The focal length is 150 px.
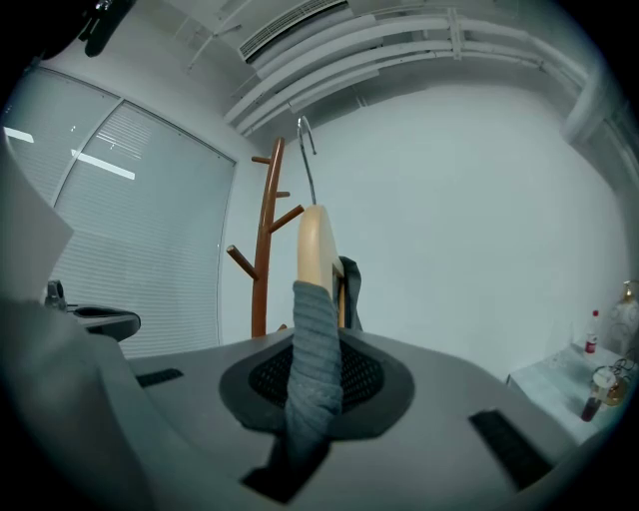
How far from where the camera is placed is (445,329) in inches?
17.39

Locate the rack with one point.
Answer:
(268, 250)

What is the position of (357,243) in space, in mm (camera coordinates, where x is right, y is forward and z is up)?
(171, 694, 37)

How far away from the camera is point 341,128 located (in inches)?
33.86

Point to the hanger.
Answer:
[316, 244]

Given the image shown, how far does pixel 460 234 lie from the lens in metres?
0.469

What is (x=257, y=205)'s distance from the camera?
1.176 metres

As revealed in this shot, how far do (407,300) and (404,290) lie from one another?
1.66 inches

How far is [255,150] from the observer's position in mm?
1178

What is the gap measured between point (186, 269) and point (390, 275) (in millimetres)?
1062

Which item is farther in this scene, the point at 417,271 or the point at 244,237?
the point at 244,237

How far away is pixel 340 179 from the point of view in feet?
2.626

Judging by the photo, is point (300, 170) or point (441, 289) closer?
point (441, 289)

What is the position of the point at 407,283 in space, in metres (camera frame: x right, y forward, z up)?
(0.348, 0.552, -0.134)

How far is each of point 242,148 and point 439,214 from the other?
1.480 m

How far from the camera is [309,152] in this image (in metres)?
0.975

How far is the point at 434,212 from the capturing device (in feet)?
1.751

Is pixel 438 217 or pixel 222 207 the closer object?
pixel 438 217

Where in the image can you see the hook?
[304, 143]

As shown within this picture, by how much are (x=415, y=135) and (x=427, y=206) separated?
42.8cm
